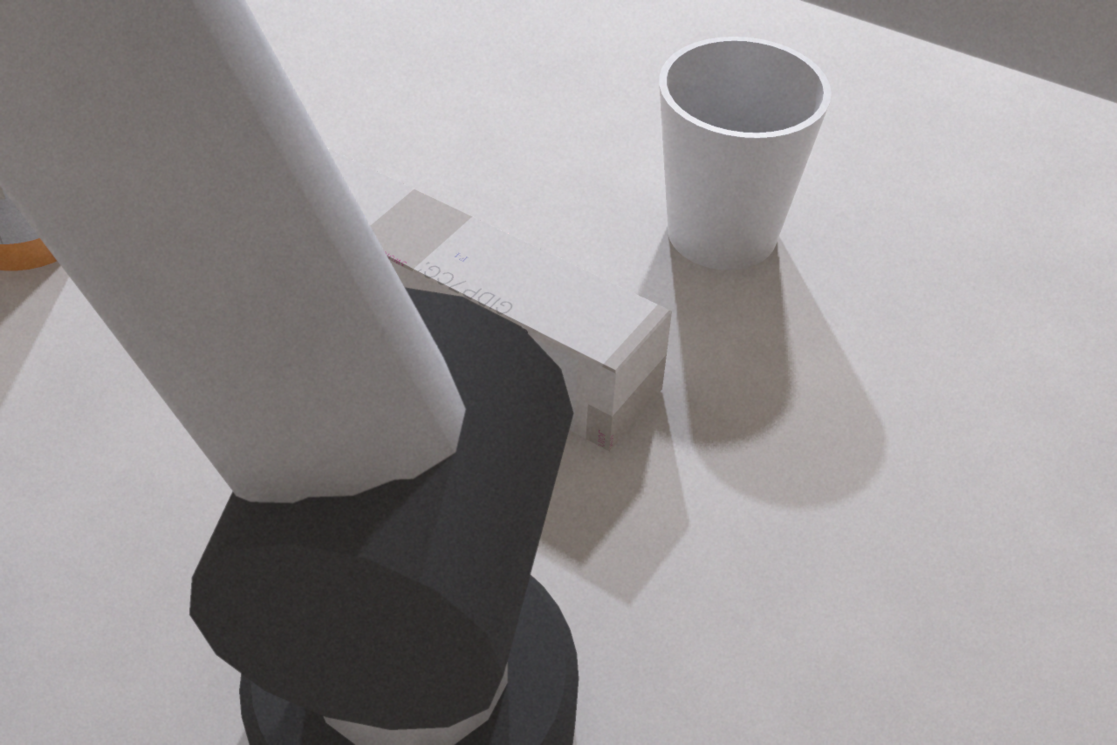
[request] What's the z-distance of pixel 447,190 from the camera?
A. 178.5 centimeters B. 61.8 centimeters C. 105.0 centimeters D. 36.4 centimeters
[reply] B
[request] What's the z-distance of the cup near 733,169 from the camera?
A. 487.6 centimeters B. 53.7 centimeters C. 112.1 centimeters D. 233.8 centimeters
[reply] B
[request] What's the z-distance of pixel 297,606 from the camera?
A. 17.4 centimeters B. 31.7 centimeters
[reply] B
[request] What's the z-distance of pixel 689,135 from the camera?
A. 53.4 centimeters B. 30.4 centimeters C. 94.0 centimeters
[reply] A
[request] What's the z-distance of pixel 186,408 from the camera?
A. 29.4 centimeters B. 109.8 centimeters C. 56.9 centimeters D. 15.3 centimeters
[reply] A
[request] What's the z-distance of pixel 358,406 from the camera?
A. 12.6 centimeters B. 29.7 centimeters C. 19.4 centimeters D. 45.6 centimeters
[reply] B
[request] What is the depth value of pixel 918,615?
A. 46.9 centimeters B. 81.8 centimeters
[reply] A
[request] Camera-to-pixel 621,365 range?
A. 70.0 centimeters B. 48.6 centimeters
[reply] B
